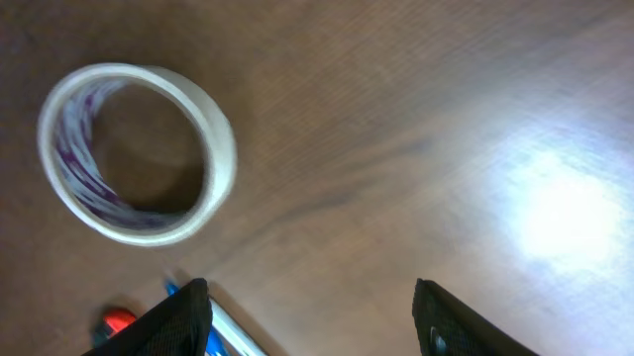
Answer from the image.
> Relative to where the hand is now, is the white tape roll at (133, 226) left or right? Tell me briefly.
Going by the photo, left.
> camera to the white tape roll distance pls
I need it in inches. Tell me briefly.
The camera is 6.9 inches from the white tape roll.
